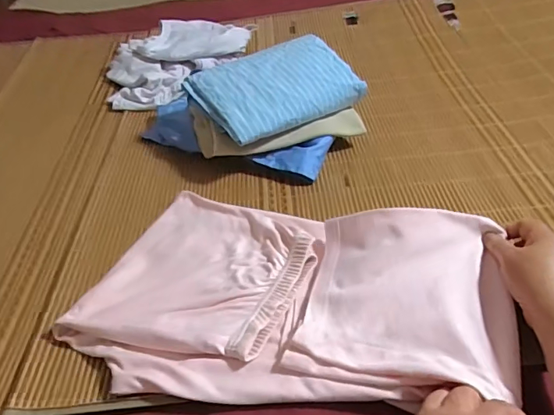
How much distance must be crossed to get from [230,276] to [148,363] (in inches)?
5.08

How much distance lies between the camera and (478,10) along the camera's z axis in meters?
1.067

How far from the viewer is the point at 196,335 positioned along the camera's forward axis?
1.558ft

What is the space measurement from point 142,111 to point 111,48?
1.035 feet

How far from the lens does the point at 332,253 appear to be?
1.792ft

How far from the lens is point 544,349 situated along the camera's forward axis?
41.2 cm

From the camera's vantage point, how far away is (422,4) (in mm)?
1126

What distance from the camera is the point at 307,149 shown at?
693 mm

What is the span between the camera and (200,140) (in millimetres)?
719

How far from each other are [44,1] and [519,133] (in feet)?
4.533

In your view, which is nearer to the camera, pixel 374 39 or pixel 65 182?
pixel 65 182

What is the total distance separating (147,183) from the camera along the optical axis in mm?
720

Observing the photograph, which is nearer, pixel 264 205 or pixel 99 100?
pixel 264 205

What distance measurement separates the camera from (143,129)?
82.5 centimetres

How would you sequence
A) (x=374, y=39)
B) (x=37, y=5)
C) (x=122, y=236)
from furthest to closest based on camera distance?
(x=37, y=5) → (x=374, y=39) → (x=122, y=236)

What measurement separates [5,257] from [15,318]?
11.3cm

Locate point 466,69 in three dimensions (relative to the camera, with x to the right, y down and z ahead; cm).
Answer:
(37.1, -26.9, 92.3)

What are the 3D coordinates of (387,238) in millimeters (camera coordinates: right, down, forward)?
(122, 34, 522)

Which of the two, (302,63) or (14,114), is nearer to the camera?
(302,63)

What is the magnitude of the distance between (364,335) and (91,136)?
1.977ft

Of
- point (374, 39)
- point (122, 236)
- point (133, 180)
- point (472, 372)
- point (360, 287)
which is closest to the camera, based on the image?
point (472, 372)

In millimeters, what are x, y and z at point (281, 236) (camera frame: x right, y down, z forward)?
(5, 36, 577)

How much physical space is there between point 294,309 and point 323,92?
35.0 centimetres
